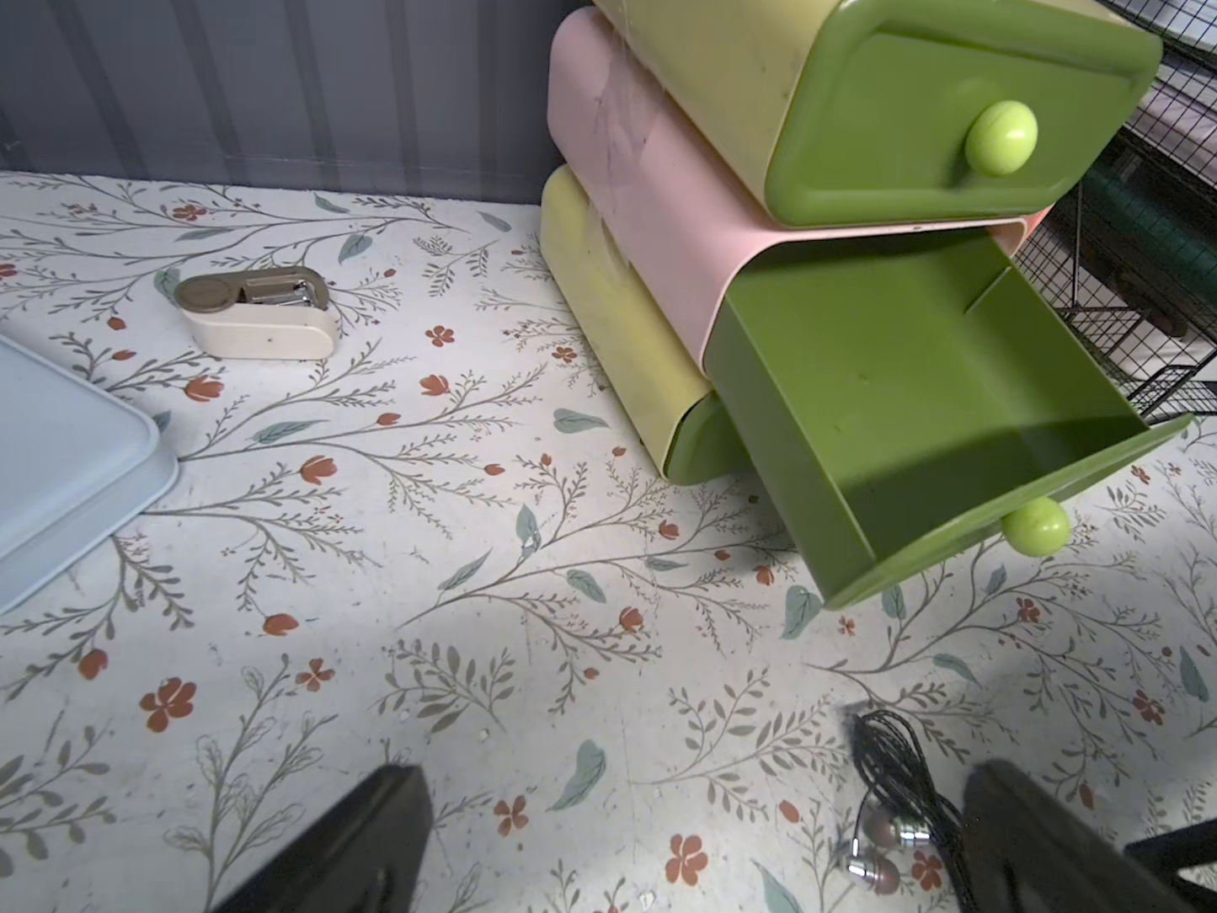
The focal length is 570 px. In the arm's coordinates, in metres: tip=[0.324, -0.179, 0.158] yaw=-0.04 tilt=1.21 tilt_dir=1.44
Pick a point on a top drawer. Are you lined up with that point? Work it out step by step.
Top drawer: at (898, 93)
Spot straight below the gripper: (596, 904)
Error right in the image ≈ 0.059 m
Error up in the image ≈ 0.184 m
Image right, in the arm's axes = (cos(yaw), sin(yaw)) = (cos(-0.04), sin(-0.04)) = (0.999, -0.040)
Image up, in the arm's axes = (-sin(yaw), cos(yaw)) = (0.040, 0.999)
Move = error right · image right + error up · image up = 0.059 · (0.999, -0.040) + 0.184 · (0.040, 0.999) = (0.066, 0.181) m
Target = tip + move = (0.324, -0.179) + (0.066, 0.181) = (0.390, 0.002) m
Distance to move = √(0.066² + 0.181²) = 0.193 m
Lined up (within 0.02 m)? 0.193 ≥ 0.02, so no
